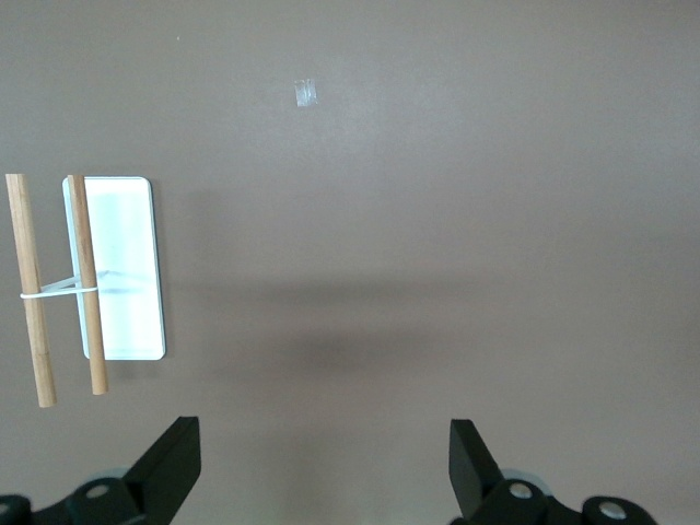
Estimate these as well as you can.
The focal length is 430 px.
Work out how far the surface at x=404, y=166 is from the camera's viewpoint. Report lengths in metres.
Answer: The camera is 0.533 m from the surface at x=404, y=166.
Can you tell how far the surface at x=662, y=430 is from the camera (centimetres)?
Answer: 59.9 cm from the camera.
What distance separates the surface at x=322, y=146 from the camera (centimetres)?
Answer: Around 52.8 cm.
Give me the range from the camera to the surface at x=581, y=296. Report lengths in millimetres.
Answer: The camera is 564 mm from the surface at x=581, y=296.
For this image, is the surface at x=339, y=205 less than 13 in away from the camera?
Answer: no
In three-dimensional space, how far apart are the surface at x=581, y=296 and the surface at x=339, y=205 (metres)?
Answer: My estimate is 0.345 m.
